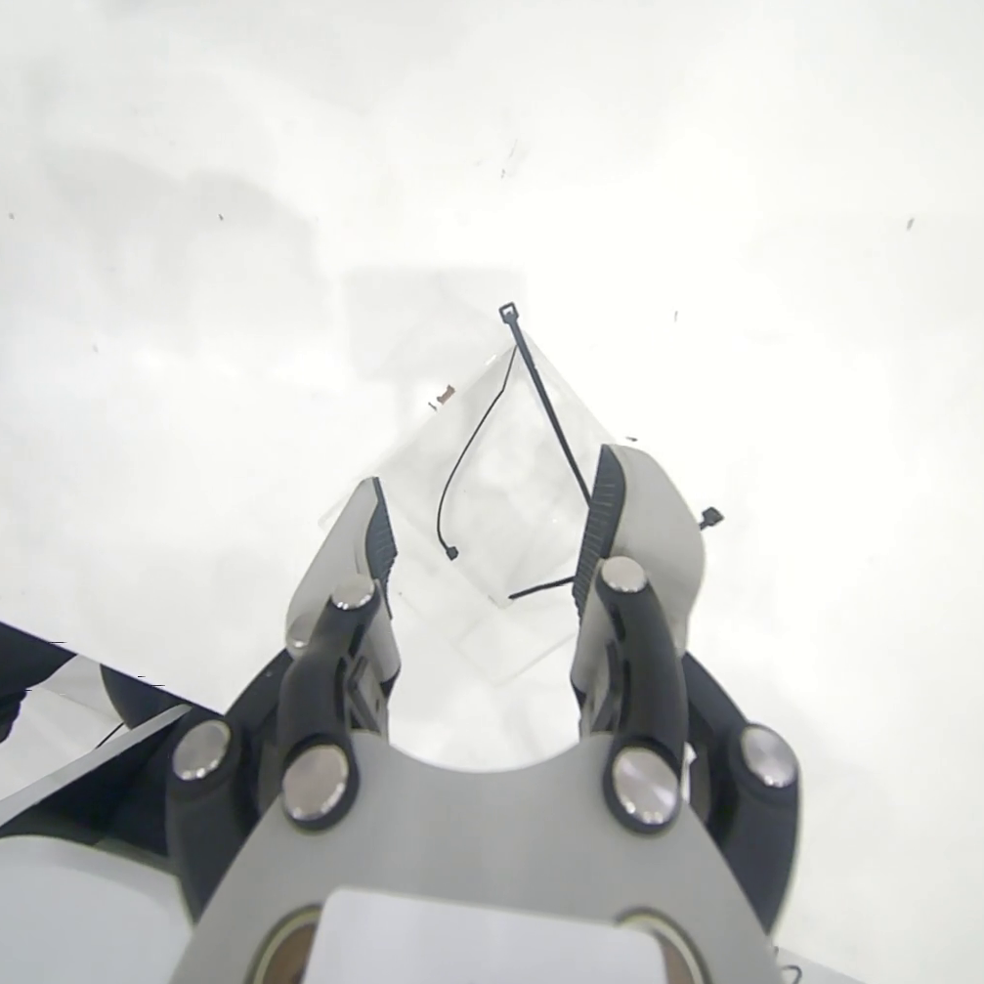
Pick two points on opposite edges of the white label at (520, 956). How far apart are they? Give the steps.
Physical span ≈ 3.6 cm
Edges: (311, 956), (662, 956)
Apparent span = 662 - 311 = 351 px
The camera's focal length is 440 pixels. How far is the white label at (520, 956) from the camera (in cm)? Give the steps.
Depth = focal length × physical span / apparent span = 440 × 3.6 / 351 = 4.5 cm
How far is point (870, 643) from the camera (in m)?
0.194
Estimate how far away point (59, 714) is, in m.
1.180
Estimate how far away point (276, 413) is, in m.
0.175
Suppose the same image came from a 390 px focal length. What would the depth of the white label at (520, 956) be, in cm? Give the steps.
Depth = focal length × physical span / apparent span = 390 × 3.6 / 351 = 4.0 cm
